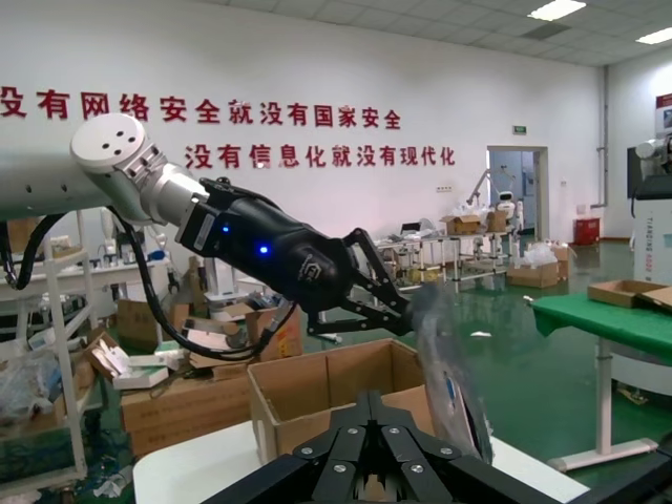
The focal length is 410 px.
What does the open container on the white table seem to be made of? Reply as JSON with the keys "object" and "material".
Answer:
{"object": "open box", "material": "cardboard"}
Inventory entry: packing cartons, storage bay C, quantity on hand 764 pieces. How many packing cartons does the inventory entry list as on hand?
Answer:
764 pieces
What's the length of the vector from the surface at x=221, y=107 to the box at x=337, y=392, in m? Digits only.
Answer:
4.88
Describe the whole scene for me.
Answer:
A robot arm with a black gripper holds an item in clear plastic near an open cardboard box on a white table. Around it is a cluttered room with more boxes, tables and equipment on a green floor. Large red Chinese characters run along the white wall in the background.
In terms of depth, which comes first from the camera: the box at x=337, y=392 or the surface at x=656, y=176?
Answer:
box at x=337, y=392
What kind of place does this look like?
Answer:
It looks like a cluttered robotics lab or workshop with a green floor and white walls.
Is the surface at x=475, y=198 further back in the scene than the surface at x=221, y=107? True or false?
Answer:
true
